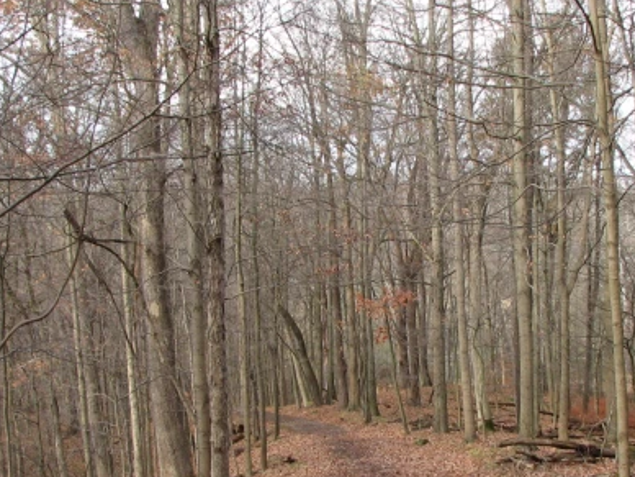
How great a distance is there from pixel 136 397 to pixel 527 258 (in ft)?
33.1

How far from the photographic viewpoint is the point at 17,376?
20110 mm

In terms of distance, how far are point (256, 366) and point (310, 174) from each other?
8.94m

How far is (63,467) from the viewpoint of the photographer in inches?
806

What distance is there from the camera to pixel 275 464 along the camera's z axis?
56.4ft

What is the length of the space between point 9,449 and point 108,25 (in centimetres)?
1145

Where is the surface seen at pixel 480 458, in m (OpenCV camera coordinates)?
(3.03, 4.08, 13.47)

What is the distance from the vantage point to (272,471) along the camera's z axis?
53.3 ft

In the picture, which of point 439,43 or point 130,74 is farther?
point 439,43

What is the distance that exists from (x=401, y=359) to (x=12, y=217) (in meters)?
16.8

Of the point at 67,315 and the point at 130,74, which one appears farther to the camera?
the point at 67,315

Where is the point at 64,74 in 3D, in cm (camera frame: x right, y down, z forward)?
(-238, -154, 762)

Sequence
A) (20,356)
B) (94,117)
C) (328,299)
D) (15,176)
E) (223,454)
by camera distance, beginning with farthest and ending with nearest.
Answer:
(328,299) → (20,356) → (223,454) → (94,117) → (15,176)

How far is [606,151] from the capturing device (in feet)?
19.1

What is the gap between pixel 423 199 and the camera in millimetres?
18946

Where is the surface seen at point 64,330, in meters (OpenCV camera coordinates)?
(-7.68, 2.86, 23.89)

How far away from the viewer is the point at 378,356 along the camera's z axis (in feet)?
148

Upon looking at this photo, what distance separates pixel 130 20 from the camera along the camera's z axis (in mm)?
13133

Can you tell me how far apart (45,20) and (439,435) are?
13.6 metres

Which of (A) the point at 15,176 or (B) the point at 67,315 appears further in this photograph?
(B) the point at 67,315

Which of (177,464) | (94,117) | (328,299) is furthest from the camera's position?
(328,299)

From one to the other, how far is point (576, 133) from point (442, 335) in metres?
5.68

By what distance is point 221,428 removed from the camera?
1045 cm
